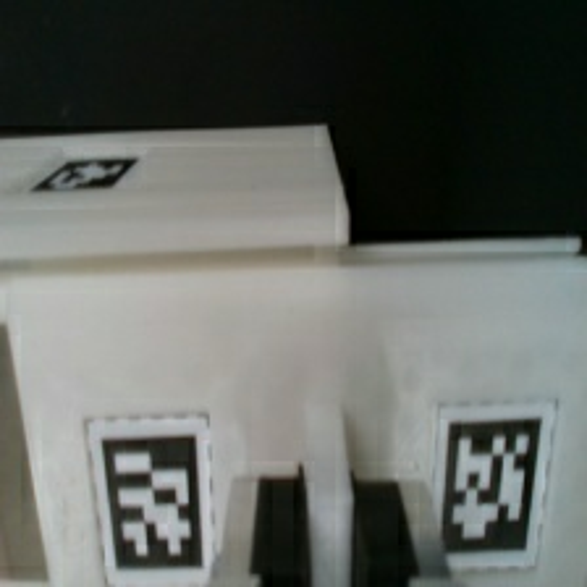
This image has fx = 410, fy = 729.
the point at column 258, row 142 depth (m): 0.130
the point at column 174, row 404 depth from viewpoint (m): 0.106
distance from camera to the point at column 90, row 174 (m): 0.118
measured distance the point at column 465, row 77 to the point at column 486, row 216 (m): 0.027
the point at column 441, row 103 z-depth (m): 0.131
